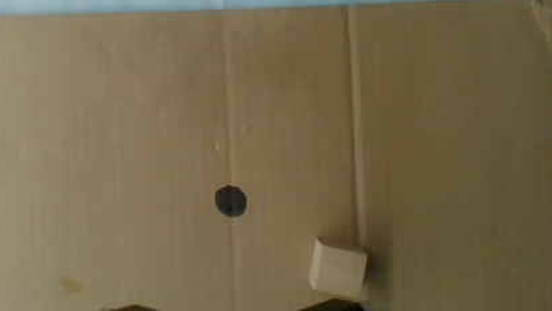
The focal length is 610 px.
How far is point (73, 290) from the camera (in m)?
0.413
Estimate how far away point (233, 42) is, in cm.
41.8
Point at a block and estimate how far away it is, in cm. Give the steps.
Position in the image: (339, 260)
Opposite edges: (311, 264), (364, 273)
Size in the image = √((364 − 311)² + (273 − 264)²) = 54 px
Real size ≈ 3.5 cm
Depth = focal length × real size ÷ size in the image = 610 × 3.5 ÷ 54 = 39.5 cm
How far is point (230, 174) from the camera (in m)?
0.416
